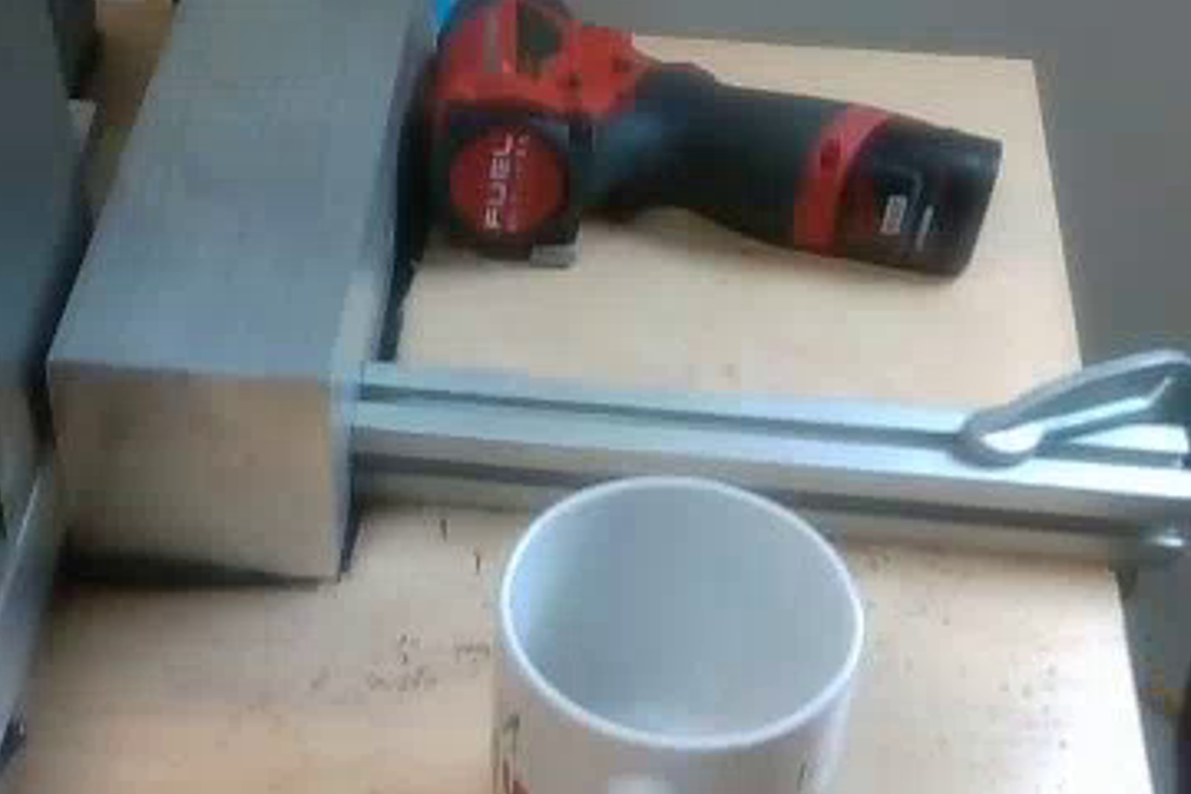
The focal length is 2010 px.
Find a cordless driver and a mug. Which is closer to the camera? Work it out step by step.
Cordless driver: at (557, 124), depth ≈ 66.4 cm
Mug: at (683, 620), depth ≈ 50.5 cm
Depths: 50.5 < 66.4
Closer: mug
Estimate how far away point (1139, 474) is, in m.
0.574
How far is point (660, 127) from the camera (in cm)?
69.2
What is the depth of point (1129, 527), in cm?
58.1
